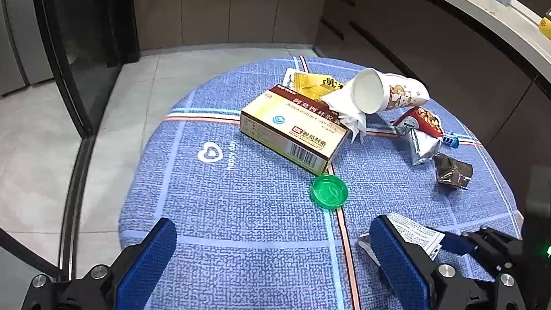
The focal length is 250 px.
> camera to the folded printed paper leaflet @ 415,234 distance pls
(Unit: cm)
18
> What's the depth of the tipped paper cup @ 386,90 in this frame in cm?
24
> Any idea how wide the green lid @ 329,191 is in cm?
4
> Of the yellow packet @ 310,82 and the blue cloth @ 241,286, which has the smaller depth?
blue cloth
